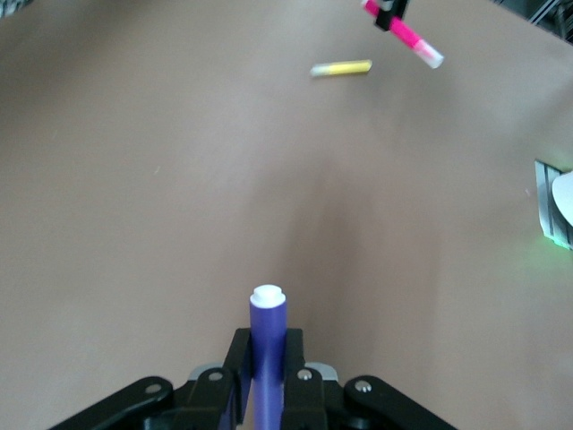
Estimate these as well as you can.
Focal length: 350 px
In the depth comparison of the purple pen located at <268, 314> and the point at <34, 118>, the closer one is the purple pen located at <268, 314>.
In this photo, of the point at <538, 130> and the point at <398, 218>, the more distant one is the point at <538, 130>.
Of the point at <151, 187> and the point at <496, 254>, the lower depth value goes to the point at <151, 187>.
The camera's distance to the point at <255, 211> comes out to 450 millimetres.
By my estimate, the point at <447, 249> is 508 millimetres from the camera.
